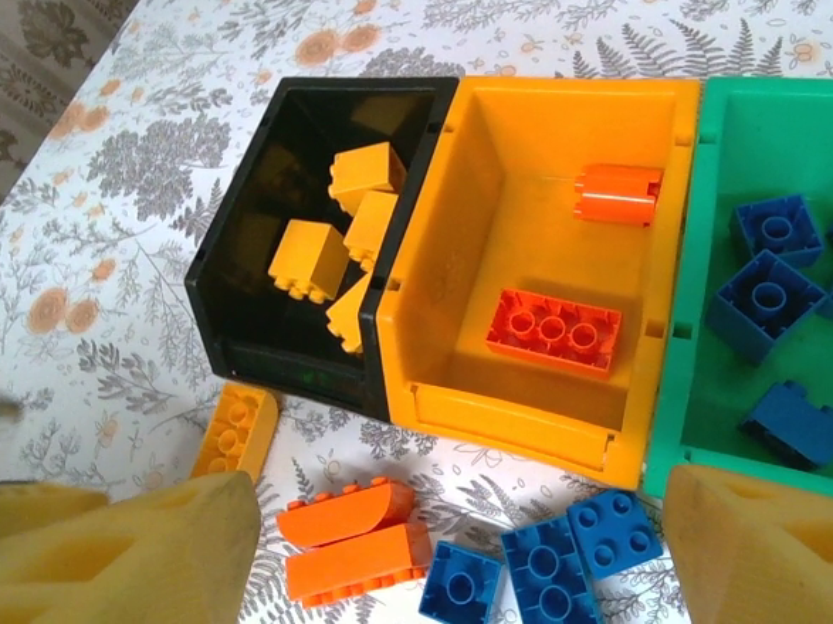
A person stands in front of the camera, facing it. Which of their hands, right or left, is nearer to the loose yellow brick at column 234, row 433? Right.
If you covered the right half of this photo with your hand, would most of the loose yellow brick at column 234, row 433 still be visible? Yes.
